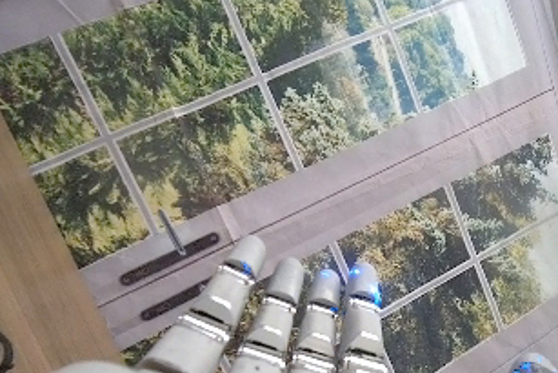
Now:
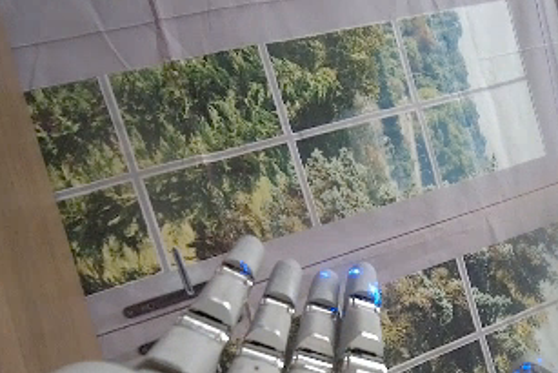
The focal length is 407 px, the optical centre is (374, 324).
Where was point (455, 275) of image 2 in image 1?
[444, 204]
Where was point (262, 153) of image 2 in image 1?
[234, 99]
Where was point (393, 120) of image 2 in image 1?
[365, 47]
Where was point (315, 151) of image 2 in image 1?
[288, 90]
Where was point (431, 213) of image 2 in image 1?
[415, 142]
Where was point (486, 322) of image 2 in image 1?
[479, 248]
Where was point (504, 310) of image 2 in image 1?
[496, 233]
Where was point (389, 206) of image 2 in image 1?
[371, 139]
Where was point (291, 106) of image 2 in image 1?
[257, 44]
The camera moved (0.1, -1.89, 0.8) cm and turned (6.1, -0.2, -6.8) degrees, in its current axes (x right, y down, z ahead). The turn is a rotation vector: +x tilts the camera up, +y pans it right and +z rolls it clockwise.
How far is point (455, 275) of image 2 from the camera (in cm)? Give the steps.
Match in image 1: (444, 204)
Lens distortion: small, but non-square pixels can throw off triangulation
Depth ≈ 61.9 cm
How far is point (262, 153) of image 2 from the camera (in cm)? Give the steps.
Match in image 1: (234, 99)
Lens distortion: small, but non-square pixels can throw off triangulation
Depth ≈ 54.1 cm
